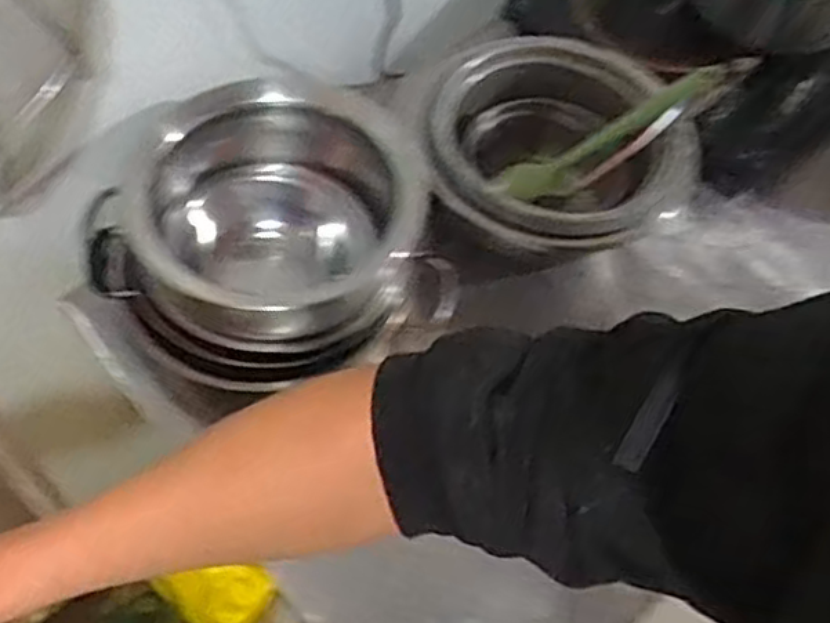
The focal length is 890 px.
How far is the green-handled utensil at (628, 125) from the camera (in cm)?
88.5
